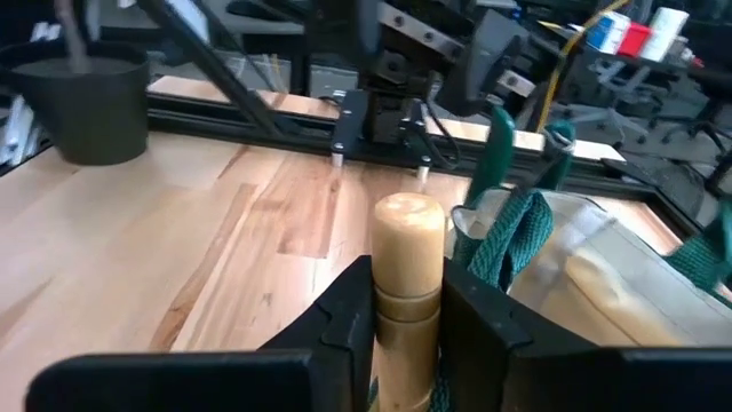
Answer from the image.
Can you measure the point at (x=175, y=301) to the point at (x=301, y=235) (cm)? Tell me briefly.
Looks like 11.6 cm.

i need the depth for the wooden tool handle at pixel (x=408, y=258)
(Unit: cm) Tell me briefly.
8.1 cm.

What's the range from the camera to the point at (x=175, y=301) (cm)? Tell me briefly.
The point at (x=175, y=301) sits about 26.2 cm away.

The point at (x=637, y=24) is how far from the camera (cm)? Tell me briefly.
The point at (x=637, y=24) sits about 176.9 cm away.

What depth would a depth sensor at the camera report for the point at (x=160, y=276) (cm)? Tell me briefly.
It's roughly 27.8 cm from the lens.

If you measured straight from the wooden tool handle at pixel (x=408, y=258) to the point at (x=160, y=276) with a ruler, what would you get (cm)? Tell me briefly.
The distance is about 26.3 cm.

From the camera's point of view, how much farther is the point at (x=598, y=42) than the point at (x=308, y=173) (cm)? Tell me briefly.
The gap is 137.9 cm.

